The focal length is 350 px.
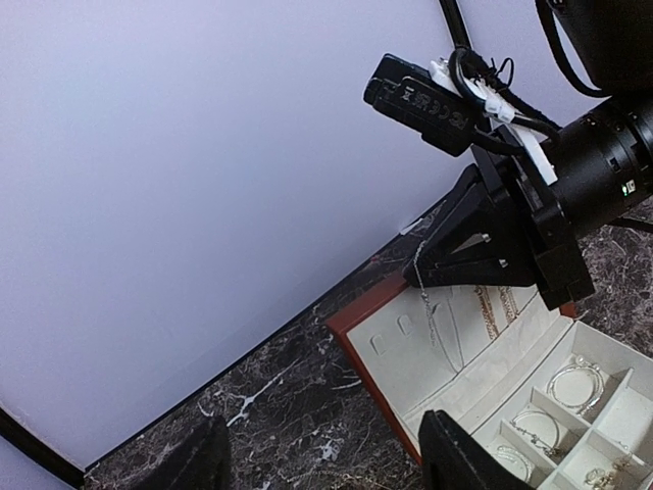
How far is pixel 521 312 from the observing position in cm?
29.9

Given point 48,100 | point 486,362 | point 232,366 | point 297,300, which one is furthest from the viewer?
point 297,300

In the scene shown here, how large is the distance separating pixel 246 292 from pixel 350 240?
22.1 centimetres

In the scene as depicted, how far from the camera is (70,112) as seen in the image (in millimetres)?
369

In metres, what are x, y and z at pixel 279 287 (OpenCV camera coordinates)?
(-0.068, 0.071, 0.605)

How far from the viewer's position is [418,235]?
0.666m

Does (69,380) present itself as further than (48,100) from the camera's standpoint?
Yes

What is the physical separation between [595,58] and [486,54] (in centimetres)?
75.2

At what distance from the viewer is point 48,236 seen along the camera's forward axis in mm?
389

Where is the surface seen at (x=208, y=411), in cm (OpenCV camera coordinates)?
(-17.1, 25.8, 48.7)

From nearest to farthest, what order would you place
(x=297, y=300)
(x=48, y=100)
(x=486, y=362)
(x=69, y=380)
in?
(x=486, y=362)
(x=48, y=100)
(x=69, y=380)
(x=297, y=300)

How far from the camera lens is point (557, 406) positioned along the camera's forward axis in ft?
0.885

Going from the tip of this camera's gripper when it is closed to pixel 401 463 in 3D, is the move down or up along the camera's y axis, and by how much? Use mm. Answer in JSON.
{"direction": "down", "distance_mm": 181}

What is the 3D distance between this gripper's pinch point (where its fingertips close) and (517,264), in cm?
13.5

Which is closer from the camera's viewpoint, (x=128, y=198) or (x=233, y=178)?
(x=128, y=198)

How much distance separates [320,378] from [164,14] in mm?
573

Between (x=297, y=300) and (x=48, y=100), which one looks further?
(x=297, y=300)

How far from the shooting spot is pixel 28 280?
1.250ft

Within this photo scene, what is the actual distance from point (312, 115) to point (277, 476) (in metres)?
0.539

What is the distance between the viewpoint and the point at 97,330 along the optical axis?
0.452m

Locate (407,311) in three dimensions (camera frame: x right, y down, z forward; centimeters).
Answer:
(6.7, 4.9, 25.3)

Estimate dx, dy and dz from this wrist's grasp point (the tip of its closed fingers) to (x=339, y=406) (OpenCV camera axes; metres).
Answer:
(0.025, 0.152, 0.327)

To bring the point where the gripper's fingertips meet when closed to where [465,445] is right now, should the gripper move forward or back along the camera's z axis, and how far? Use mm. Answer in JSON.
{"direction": "back", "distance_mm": 26}

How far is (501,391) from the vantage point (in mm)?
286

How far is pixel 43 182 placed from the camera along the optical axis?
370mm

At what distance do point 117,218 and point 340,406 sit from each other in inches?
15.66
